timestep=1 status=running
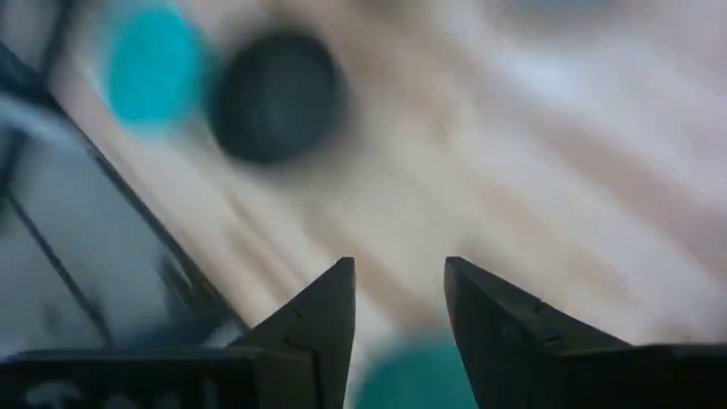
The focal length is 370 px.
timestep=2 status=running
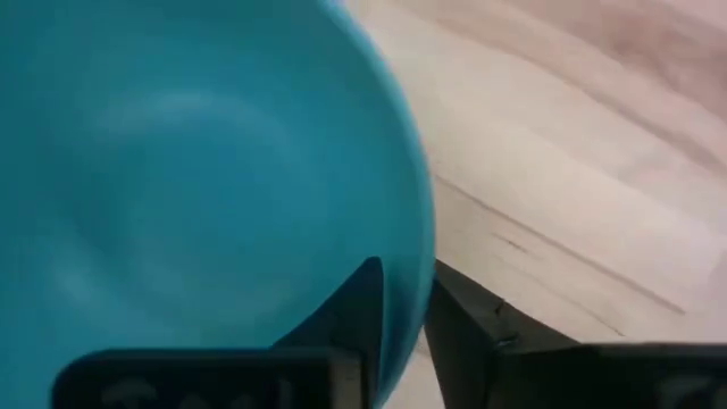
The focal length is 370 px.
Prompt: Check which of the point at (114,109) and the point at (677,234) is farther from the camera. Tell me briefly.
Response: The farther one is the point at (677,234).

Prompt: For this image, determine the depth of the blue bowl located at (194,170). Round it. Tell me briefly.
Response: Maybe 0.14 m.

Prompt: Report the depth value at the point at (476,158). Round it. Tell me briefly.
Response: Around 0.16 m.

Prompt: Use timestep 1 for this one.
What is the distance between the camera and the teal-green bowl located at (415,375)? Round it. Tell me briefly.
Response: Roughly 0.38 m from the viewpoint.

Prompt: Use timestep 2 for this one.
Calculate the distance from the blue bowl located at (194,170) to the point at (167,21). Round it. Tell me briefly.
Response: ~0.05 m

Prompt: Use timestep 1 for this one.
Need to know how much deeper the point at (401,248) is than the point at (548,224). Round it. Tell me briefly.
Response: Estimated 0.05 m.

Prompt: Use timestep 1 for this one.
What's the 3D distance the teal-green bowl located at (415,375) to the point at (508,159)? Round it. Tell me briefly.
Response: Looks like 0.23 m.

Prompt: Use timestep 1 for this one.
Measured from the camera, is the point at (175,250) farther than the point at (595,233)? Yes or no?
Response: yes

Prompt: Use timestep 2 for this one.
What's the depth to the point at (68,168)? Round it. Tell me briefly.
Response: It's 0.13 m away.

